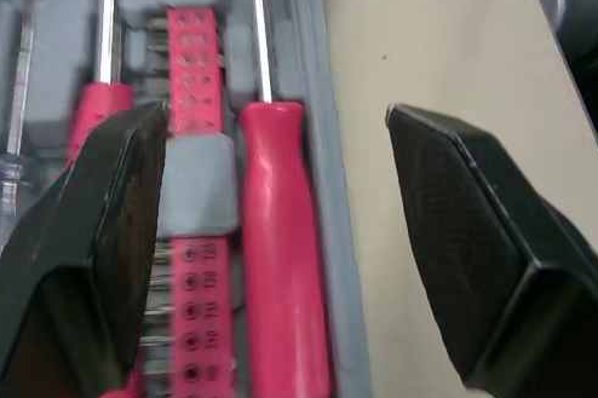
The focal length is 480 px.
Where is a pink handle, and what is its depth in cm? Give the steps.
Position in the image: (283, 293)
Edge pixels: (244, 260), (318, 255)
Apparent size = sqrt((318 - 244)**2 + (260 - 255)**2) = 74 px
Physical size ~ 1.9 cm
Distance from the camera = focal length * physical size / apparent size = 480 * 1.9 / 74 = 12.3 cm
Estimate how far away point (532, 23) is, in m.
0.161
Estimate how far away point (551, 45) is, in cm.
15.7
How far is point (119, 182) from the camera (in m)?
0.066
